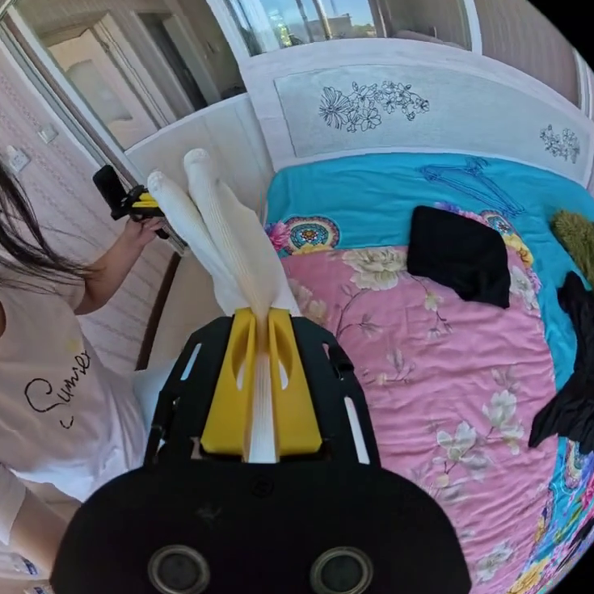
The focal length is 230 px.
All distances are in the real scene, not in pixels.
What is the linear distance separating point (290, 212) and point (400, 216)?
36.3 centimetres

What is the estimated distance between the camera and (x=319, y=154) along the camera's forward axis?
834 mm

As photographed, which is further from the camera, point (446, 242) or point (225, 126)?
point (225, 126)

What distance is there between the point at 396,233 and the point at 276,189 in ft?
1.63

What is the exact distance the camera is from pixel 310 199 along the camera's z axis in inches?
30.31

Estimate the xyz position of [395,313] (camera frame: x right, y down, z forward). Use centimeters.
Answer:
(23.6, 3.6, 51.8)

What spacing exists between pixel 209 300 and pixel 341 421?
1404mm

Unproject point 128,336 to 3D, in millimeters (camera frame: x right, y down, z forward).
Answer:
(-1013, 232, 1118)

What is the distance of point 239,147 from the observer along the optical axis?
95.4cm

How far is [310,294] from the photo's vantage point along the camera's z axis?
1.905 ft

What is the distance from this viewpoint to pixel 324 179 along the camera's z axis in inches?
31.72

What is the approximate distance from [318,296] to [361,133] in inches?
26.70

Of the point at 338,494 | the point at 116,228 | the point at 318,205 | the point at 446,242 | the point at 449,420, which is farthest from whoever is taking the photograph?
the point at 116,228

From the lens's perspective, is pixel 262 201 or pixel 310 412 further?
pixel 262 201

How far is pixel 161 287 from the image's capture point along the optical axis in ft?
4.64

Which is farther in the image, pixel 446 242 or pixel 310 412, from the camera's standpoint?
pixel 446 242

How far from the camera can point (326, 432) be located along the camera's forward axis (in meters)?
0.06

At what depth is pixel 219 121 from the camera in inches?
32.59

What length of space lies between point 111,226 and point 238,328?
146.6cm

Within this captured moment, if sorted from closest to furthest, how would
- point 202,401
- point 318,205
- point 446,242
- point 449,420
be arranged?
point 202,401 → point 449,420 → point 446,242 → point 318,205

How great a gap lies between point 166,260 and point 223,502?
1747mm

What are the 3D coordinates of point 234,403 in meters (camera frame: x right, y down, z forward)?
(-0.020, 0.035, 0.067)

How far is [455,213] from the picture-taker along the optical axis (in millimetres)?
604
